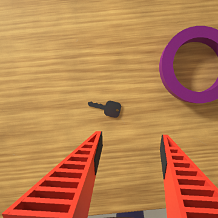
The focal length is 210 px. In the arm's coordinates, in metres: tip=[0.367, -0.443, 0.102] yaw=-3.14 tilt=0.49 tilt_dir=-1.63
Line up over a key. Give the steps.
Key: at (108, 108)
Where the gripper would land: (128, 120)
Gap right in the picture ≈ -0.032 m
Gap up in the picture ≈ 0.017 m
Picture right, in the arm's axes = (cos(yaw), sin(yaw)) = (cos(-3.14), sin(-3.14)) = (-1.000, -0.002)
Picture up, in the arm's axes = (-sin(yaw), cos(yaw)) = (0.002, -1.000)
Move = gap right * picture right + gap up * picture up = -0.032 * (-1.000, -0.002) + 0.017 * (0.002, -1.000) = (0.032, -0.017) m
New position = tip + move = (0.367, -0.443) + (0.032, -0.017) = (0.399, -0.460) m
Distance to move = sqrt(0.032^2 + (-0.017)^2) = 0.036 m
Lined up already (within 0.02 m)? 0.036 >= 0.02, so no
